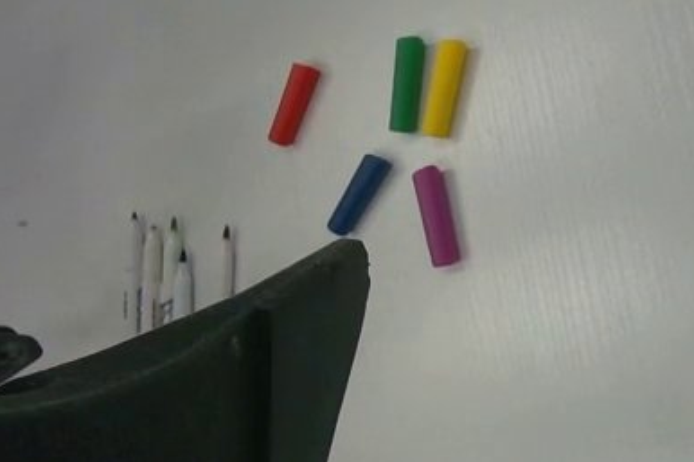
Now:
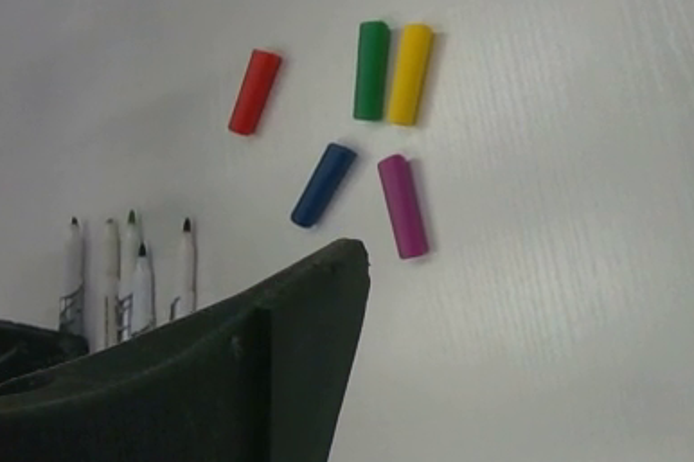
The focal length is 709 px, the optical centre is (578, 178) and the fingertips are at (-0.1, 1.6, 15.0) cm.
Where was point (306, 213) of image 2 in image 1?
[342, 221]
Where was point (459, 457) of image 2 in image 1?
[486, 461]
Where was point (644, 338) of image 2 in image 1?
[671, 346]
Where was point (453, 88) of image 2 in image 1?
[486, 102]
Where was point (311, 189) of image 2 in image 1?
[348, 198]
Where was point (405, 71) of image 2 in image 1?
[440, 84]
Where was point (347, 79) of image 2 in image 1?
[384, 93]
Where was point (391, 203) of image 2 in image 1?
[425, 213]
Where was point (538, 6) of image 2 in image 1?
[569, 23]
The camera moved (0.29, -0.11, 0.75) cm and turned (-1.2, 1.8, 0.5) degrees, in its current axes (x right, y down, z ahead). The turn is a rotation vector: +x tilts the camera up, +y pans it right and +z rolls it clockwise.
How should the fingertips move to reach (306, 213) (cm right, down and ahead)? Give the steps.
In image 1: (342, 221)
Lens distortion: small, but the shift is too small to rely on once the turn is undone
Depth ≈ 30.7 cm
Right of the camera = (x - centre x) * depth / focal length = (306 - 578) * 30.7 / 709 = -11.8 cm
Down from the camera = (y - centre y) * depth / focal length = (213 - 178) * 30.7 / 709 = 1.5 cm
From the fingertips = (right, down, depth) - fingertips = (-11.8, 1.5, 30.7) - (-0.1, 1.6, 15.0) = (-11.7, -0.1, 15.7) cm
Would closing now pinch that exact spot? no
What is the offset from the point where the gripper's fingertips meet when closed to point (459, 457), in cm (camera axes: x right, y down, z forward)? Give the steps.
In image 1: (486, 461)
Lens distortion: small, but the shift is too small to rely on once the turn is undone
Depth ≈ 27.8 cm
Right of the camera = (x - centre x) * depth / focal length = (459 - 578) * 27.8 / 709 = -4.7 cm
Down from the camera = (y - centre y) * depth / focal length = (457 - 178) * 27.8 / 709 = 10.9 cm
From the fingertips = (right, down, depth) - fingertips = (-4.7, 10.9, 27.8) - (-0.1, 1.6, 15.0) = (-4.6, 9.3, 12.8) cm
Would closing now pinch that exact spot? no
